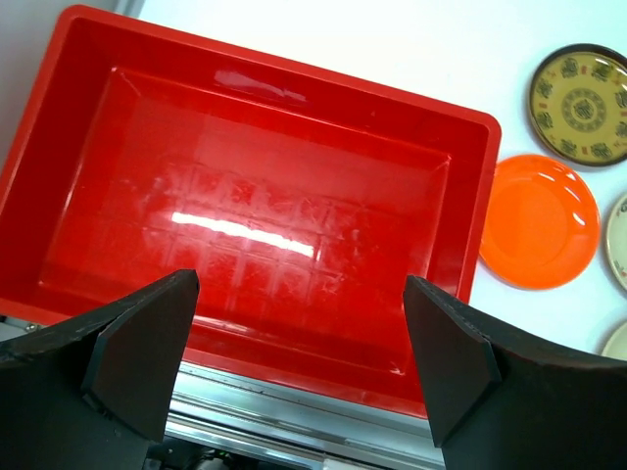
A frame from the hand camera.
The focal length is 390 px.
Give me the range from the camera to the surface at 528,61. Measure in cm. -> 45.6 centimetres.
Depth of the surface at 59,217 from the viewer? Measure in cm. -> 39.8 centimetres.
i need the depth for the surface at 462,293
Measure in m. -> 0.346 metres.
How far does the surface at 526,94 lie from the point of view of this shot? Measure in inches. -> 17.7 inches.
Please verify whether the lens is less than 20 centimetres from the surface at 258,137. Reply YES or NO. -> NO.
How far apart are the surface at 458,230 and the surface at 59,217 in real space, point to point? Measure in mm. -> 408 millimetres.
